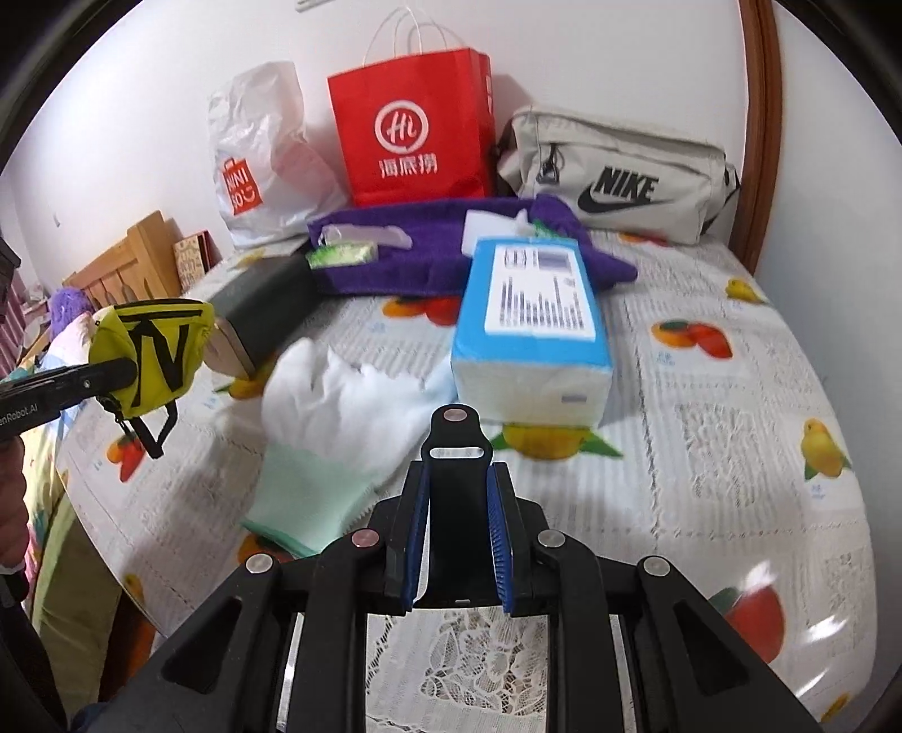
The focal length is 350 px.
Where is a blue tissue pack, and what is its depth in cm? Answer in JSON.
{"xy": [530, 360], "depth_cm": 17.8}
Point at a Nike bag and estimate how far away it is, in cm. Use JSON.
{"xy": [624, 176], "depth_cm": 37.3}
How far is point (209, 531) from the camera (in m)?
0.171
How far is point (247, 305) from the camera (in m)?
0.253
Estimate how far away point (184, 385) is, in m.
0.199
